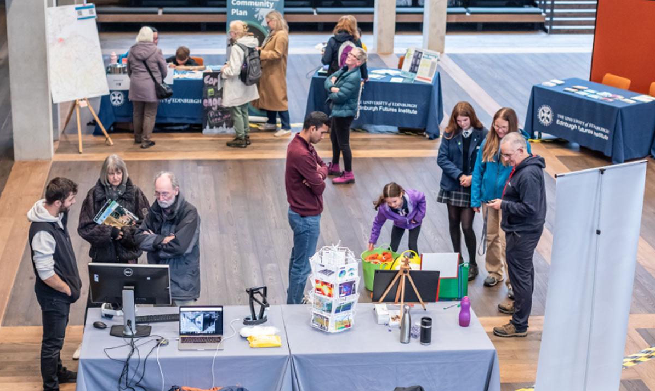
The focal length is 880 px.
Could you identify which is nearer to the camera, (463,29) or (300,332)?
(300,332)

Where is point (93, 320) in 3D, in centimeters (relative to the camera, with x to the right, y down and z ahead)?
(-145, 77, 544)

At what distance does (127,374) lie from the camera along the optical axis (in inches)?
199

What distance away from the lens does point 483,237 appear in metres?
7.19

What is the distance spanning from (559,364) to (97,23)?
51.9ft

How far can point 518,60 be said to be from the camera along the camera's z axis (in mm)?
16328

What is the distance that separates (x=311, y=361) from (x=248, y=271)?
256cm

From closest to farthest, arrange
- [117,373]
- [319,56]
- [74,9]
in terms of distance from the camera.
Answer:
[117,373] → [74,9] → [319,56]

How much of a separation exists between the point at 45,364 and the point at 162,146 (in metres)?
5.46

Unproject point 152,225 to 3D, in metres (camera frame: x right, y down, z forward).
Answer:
(-1.16, 0.20, 5.82)

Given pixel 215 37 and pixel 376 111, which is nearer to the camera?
pixel 376 111

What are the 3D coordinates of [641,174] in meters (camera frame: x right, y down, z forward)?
(1.68, -0.11, 4.71)

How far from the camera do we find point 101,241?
5883 millimetres

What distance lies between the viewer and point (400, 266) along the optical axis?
5.53 m

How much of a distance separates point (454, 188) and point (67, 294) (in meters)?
3.25

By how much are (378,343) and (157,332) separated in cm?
133

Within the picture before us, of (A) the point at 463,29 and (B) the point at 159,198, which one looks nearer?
(B) the point at 159,198

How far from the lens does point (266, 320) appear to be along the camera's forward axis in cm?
547

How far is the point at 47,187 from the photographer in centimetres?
535

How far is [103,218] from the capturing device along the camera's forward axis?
5930 millimetres

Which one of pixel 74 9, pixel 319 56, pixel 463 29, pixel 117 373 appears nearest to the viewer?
pixel 117 373

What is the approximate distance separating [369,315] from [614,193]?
1765 mm

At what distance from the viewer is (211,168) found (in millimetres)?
10126
